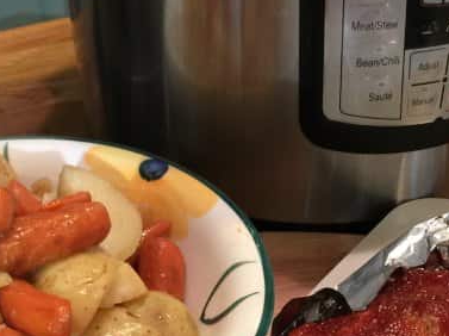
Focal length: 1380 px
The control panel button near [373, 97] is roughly 2.7 cm across.
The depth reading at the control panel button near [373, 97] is 64.1 cm.
